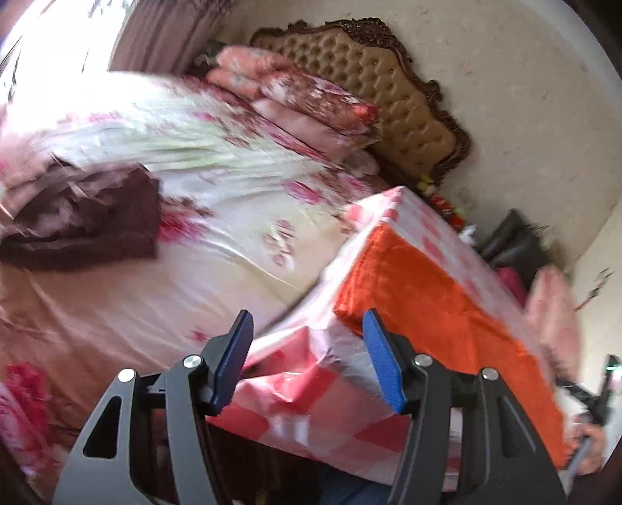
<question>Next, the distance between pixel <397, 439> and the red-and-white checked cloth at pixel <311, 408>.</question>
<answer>3.7 in or so.</answer>
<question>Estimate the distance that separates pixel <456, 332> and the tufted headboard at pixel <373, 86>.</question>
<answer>About 69.1 in, straight-line.</answer>
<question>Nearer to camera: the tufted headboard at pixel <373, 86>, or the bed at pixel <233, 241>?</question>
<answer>Pretty sure it's the bed.</answer>
